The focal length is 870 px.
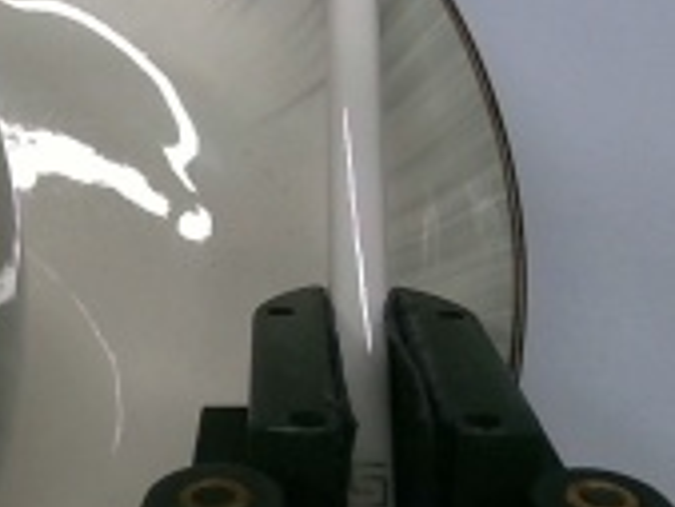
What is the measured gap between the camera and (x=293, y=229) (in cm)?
13.1

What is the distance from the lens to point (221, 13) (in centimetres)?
13.9

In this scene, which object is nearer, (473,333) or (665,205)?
(473,333)

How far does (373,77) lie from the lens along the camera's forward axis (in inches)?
4.47

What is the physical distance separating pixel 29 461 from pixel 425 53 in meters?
0.078

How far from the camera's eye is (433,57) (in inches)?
4.70

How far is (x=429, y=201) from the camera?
0.109 metres

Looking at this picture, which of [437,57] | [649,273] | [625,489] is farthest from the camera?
[649,273]

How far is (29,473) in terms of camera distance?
11.7 centimetres

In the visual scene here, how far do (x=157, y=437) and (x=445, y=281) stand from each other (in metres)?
0.049

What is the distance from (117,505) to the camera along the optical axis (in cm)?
11.8

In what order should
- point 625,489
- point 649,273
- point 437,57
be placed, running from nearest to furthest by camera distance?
point 625,489 → point 437,57 → point 649,273

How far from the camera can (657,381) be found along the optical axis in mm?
143

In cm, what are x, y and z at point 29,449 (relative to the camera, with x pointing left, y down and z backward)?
(4.4, 2.8, -11.8)

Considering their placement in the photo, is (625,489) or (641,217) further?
(641,217)

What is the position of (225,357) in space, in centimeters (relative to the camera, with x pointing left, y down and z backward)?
(1.7, 1.5, -12.7)

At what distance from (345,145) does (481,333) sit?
0.031 meters

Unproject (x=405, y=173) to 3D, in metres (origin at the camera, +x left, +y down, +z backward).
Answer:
(-0.008, -0.010, -0.109)

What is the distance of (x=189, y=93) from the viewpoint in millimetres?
138

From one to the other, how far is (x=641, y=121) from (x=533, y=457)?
102 mm

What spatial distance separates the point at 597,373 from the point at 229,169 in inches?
2.65

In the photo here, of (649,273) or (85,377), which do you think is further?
(649,273)

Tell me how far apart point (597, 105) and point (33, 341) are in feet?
0.343
